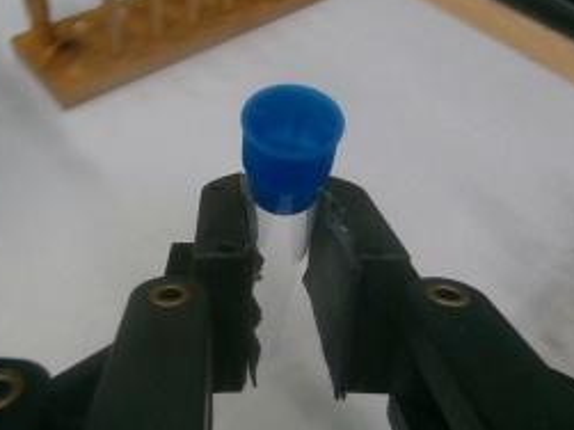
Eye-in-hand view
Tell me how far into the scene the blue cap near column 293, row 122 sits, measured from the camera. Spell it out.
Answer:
seven centimetres
